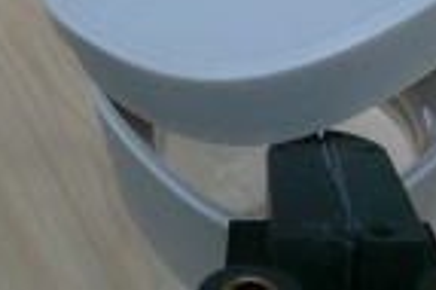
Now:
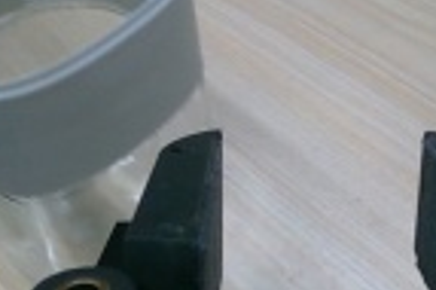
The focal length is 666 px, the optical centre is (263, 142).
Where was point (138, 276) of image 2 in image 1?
on the gripper
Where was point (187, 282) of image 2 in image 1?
on the gripper
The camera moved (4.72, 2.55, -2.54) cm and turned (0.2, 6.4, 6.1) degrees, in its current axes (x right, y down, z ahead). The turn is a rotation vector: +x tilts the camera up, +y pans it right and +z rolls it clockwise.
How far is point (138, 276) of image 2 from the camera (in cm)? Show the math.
Match in image 1: it moves with the camera, so can't triangulate
Depth ≈ 7.5 cm
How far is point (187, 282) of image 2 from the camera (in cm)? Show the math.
Match in image 1: it moves with the camera, so can't triangulate
Depth ≈ 7.5 cm
